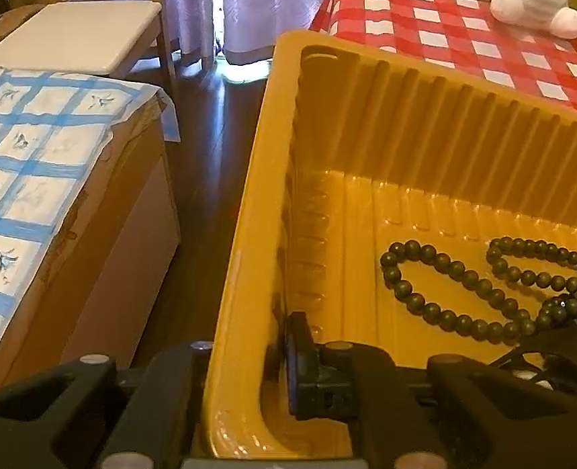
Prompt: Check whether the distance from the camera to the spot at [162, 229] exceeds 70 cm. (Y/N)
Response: Y

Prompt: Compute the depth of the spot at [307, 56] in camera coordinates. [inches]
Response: 8.7 in

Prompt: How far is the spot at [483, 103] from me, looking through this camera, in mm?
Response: 238 mm

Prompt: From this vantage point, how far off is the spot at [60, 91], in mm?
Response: 823 mm

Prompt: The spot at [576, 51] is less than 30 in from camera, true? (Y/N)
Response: Y

